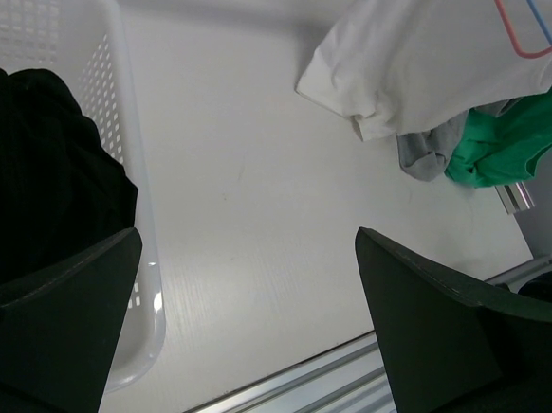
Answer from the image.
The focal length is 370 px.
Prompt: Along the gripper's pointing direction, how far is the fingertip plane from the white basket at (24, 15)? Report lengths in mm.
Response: 262 millimetres

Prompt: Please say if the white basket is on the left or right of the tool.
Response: left

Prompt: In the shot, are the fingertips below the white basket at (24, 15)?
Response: yes

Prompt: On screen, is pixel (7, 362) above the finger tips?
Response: no

